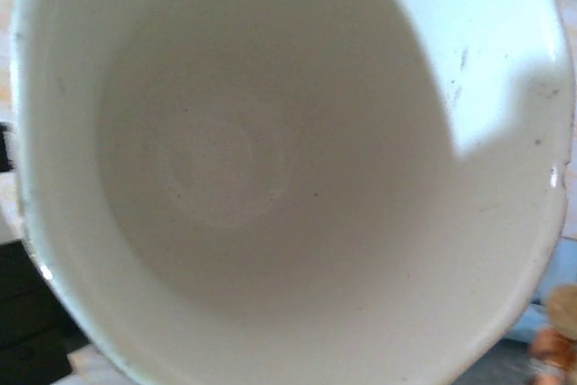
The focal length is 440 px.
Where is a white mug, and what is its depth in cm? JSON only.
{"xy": [405, 121], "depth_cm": 10.6}
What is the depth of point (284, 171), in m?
0.139
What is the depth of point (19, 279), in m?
0.202
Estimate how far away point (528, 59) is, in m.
0.077
